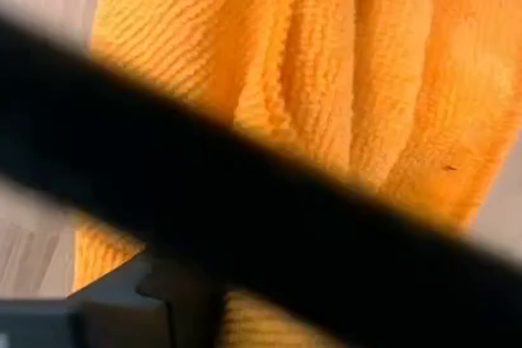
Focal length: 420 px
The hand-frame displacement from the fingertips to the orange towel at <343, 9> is one centimetre to the right, five centimetres up and one centimetre forward.
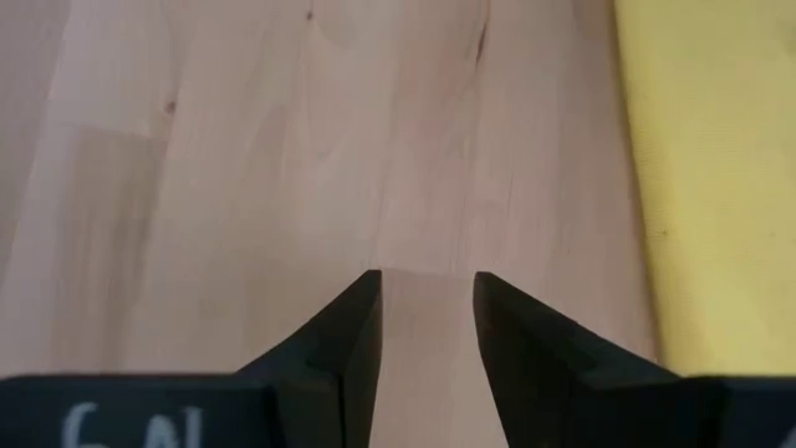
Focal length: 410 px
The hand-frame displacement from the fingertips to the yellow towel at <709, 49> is seventeen centimetres to the right, seven centimetres up and sixteen centimetres forward.
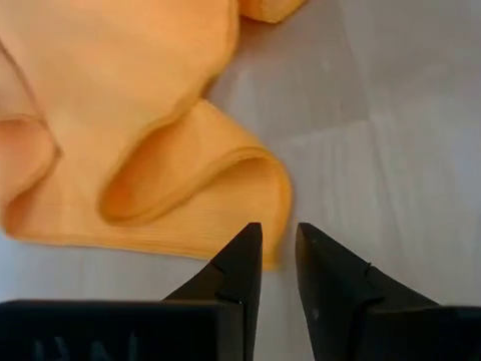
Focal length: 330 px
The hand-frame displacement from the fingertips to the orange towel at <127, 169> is seven centimetres to the left, one centimetre up and five centimetres forward.
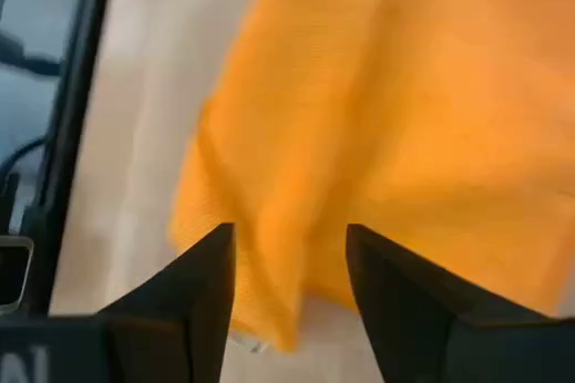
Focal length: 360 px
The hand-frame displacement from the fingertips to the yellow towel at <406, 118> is five centimetres to the right, three centimetres up and six centimetres forward.
